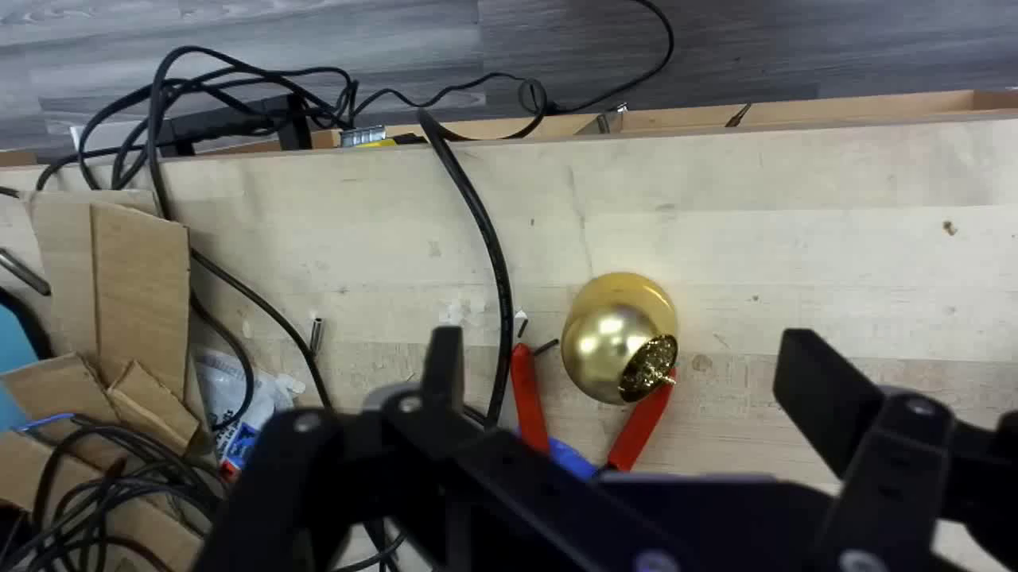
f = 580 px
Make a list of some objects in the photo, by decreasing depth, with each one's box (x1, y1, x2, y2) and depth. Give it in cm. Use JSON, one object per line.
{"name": "brown cardboard piece", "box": [0, 432, 201, 572], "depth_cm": 49.3}
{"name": "black cable", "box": [0, 415, 222, 572], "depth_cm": 49.1}
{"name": "metal rod", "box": [0, 248, 51, 296], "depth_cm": 46.9}
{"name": "blue plastic object", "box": [0, 305, 38, 431], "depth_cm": 46.7}
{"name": "brown cardboard piece", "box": [107, 361, 199, 454], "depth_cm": 45.6}
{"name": "brown cardboard piece", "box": [2, 354, 123, 468], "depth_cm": 44.8}
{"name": "brown cardboard piece", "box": [29, 191, 189, 400], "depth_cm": 43.0}
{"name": "red handled pliers", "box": [511, 340, 674, 471], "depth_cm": 39.2}
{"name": "black cable", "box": [418, 109, 514, 427], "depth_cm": 35.9}
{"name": "gold metallic cup", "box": [561, 272, 678, 404], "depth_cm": 31.3}

